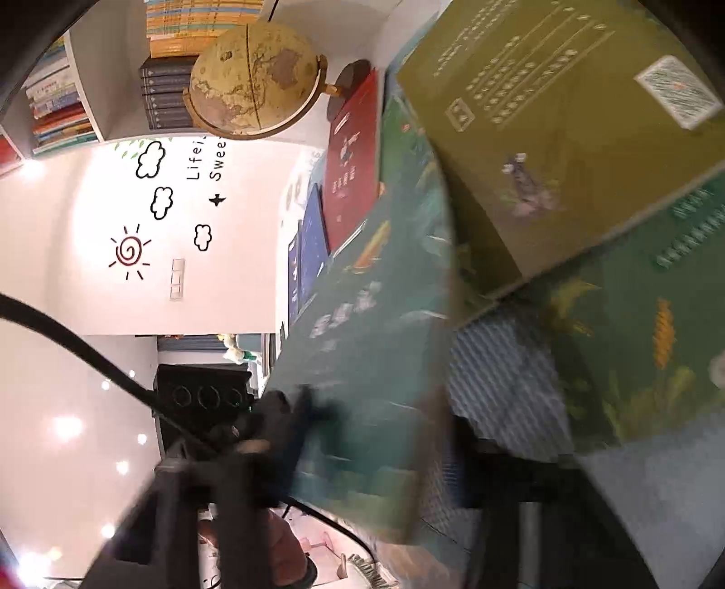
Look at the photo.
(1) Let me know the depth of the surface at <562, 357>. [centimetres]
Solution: 8.8
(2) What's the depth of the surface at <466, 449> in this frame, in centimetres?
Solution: 8.1
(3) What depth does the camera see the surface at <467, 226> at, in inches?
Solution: 4.7
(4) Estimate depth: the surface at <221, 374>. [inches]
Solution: 9.5
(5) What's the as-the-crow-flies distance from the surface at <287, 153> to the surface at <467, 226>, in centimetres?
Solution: 196.0
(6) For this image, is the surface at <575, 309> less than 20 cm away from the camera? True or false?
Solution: True
